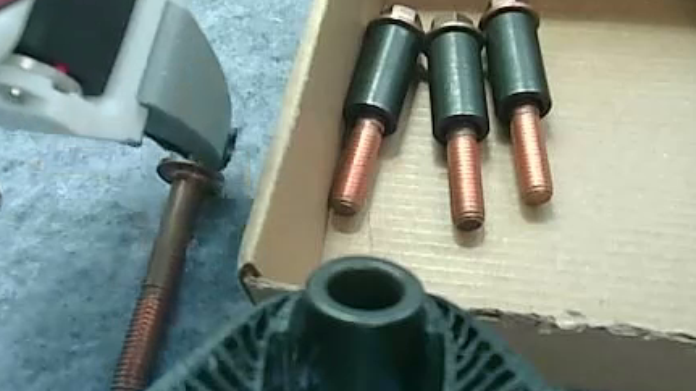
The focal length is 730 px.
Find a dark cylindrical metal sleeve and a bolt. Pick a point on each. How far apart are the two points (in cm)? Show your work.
Dark cylindrical metal sleeve: at (364, 335), depth ≈ 11.4 cm
Bolt: at (191, 180), depth ≈ 22.3 cm
Offset in the image plane ≈ 6.3 cm
Depth offset = 22.3 - 11.4 = 10.9 cm
Total distance = sqrt(offset in the image plane^2 + depth offset^2) = sqrt(6.3^2 + 10.9^2) = 12.6 cm
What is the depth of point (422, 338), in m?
0.12
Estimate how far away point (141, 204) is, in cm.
23.1
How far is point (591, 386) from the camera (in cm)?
18.6
